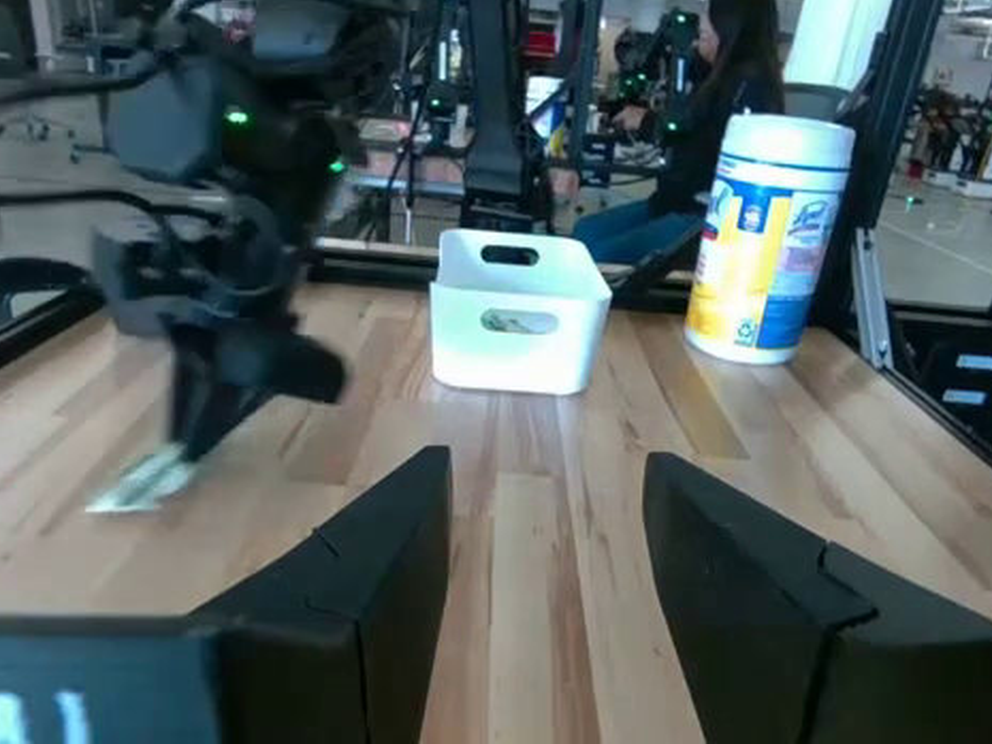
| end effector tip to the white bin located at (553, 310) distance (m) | 0.408 |
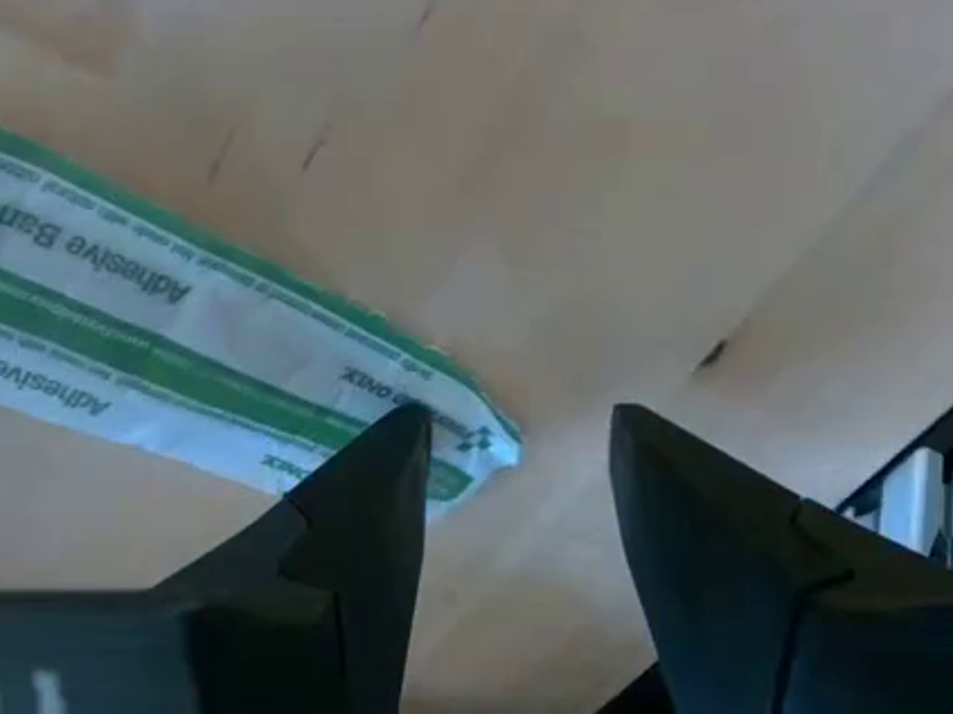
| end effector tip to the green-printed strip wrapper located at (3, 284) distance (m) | 0.073 |
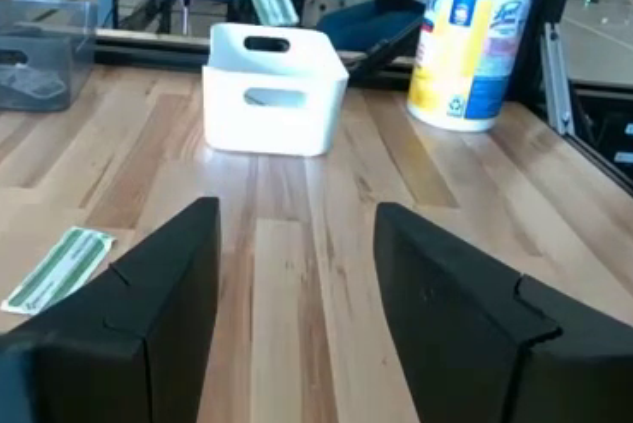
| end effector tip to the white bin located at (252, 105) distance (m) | 0.411 |
